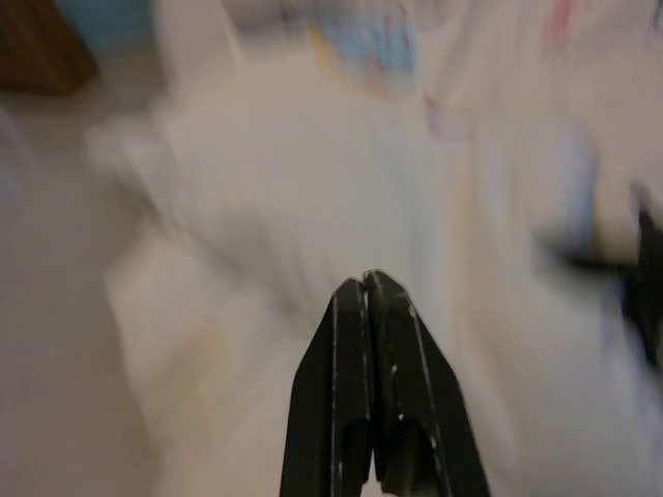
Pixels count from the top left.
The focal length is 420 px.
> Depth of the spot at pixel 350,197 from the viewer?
It's roughly 364 millimeters from the lens.
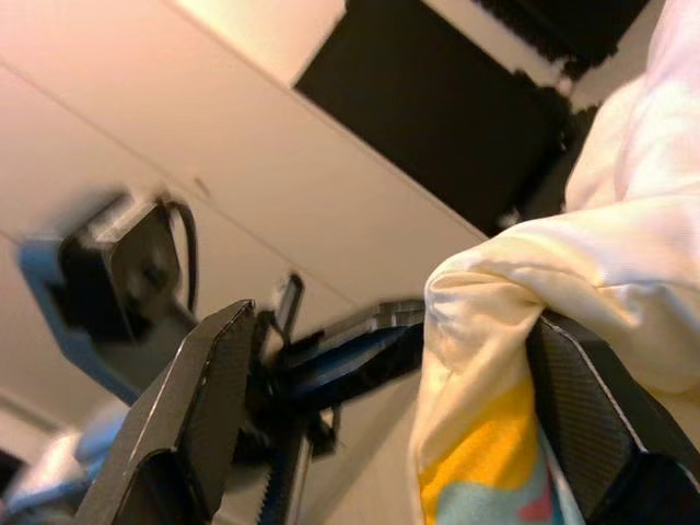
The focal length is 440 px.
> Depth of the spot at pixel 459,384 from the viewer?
It's roughly 89 millimeters from the lens.
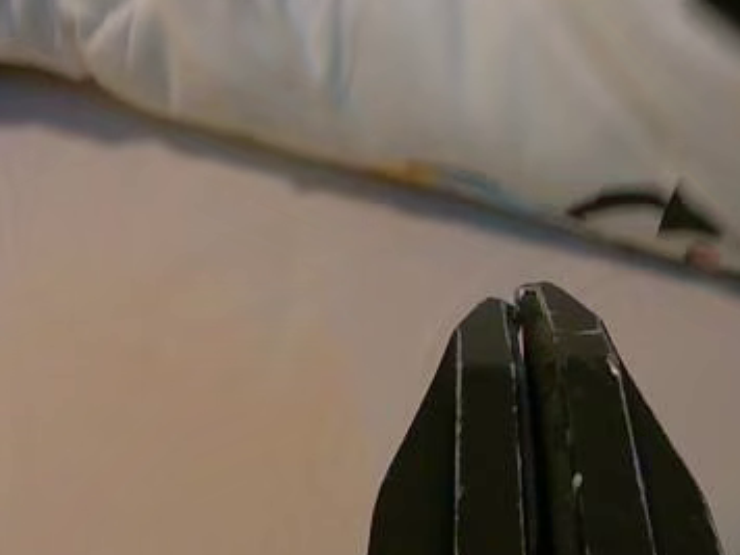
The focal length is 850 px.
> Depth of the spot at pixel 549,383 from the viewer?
It's roughly 82 millimeters from the lens.
